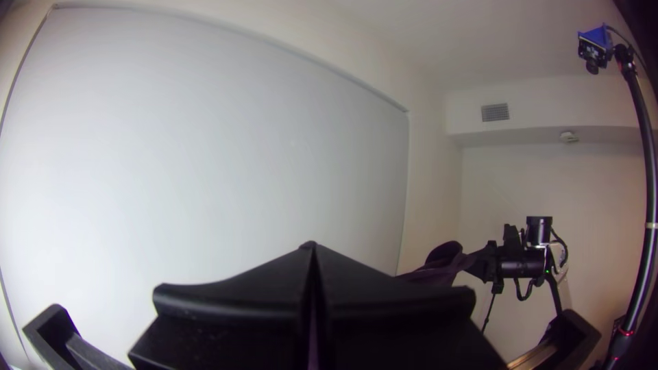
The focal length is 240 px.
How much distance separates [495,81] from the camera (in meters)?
1.265

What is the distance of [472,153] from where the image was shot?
1741 mm

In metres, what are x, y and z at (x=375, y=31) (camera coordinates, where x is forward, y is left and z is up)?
(1.172, -0.388, 0.965)

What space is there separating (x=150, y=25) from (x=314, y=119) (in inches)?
29.04

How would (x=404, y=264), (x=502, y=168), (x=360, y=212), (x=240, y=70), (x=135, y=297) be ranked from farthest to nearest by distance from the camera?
1. (x=502, y=168)
2. (x=404, y=264)
3. (x=360, y=212)
4. (x=240, y=70)
5. (x=135, y=297)

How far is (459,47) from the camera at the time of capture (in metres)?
1.098

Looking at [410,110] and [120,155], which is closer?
[120,155]

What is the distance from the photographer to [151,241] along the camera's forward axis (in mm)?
553

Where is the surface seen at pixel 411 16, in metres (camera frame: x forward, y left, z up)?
(0.974, -0.557, 0.976)

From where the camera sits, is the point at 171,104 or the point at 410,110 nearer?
the point at 171,104

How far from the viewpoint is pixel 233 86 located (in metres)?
0.707

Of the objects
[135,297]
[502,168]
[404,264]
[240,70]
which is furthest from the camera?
[502,168]

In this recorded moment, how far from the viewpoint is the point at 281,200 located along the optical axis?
80.1cm

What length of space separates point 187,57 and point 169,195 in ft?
1.492

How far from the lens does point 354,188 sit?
0.996m

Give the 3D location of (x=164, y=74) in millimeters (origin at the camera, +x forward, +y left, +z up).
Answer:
(572, 467, 364)

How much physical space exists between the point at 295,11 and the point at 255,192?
0.827 m

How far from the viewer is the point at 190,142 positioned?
631mm

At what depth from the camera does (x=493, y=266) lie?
34.5cm

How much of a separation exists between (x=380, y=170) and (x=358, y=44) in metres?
0.679

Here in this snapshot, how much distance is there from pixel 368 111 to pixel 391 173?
33.5 cm

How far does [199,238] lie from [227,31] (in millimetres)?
725

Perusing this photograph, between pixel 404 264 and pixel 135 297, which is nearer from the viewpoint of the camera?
pixel 135 297
